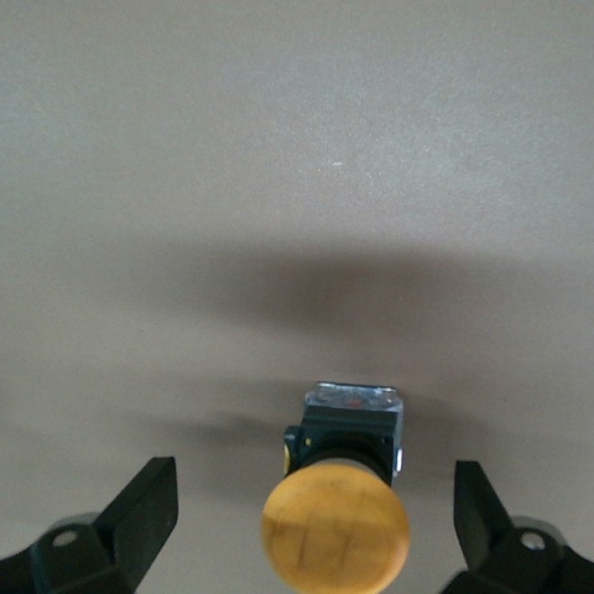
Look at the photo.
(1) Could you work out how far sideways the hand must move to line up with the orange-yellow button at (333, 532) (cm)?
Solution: 0.6 to the right
